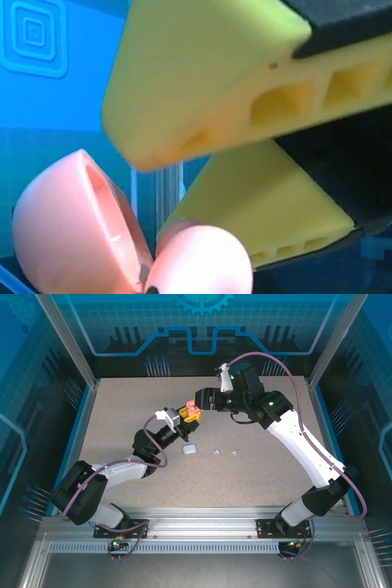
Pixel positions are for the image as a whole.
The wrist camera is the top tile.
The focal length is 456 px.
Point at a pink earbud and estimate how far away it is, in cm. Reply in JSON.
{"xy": [202, 267], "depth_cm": 6.2}
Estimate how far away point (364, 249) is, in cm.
67.8
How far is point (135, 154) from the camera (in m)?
0.081
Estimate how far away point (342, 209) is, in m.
0.146
